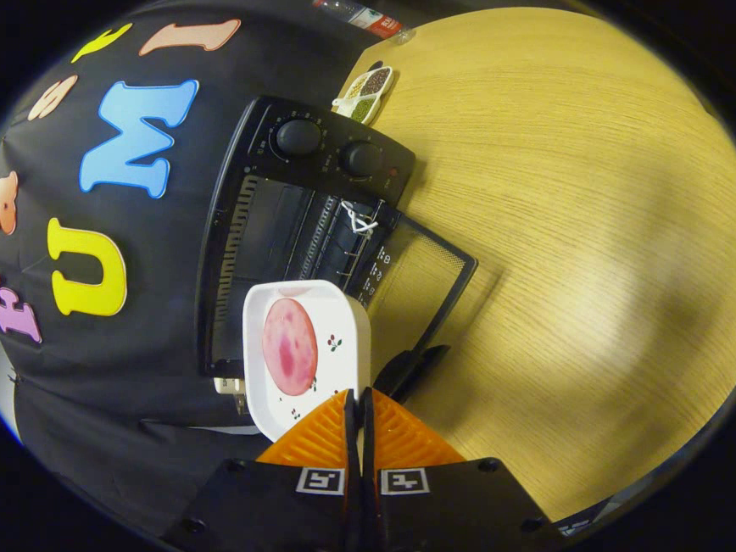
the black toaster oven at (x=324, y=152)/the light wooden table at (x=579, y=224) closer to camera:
the light wooden table
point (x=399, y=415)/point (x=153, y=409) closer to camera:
point (x=399, y=415)
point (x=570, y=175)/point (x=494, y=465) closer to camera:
point (x=494, y=465)
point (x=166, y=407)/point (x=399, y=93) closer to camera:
point (x=399, y=93)
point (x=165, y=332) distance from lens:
27 inches
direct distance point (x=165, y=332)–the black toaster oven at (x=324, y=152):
33 inches
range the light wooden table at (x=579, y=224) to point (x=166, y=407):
51 inches
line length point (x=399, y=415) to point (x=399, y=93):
16 inches
